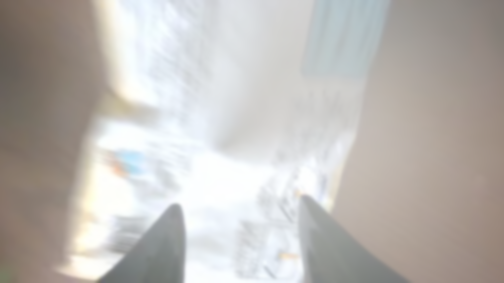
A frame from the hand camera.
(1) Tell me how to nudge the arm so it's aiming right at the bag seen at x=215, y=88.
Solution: 0.8cm to the left, then 2.0cm up.
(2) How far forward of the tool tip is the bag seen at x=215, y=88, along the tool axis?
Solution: 7.1cm.
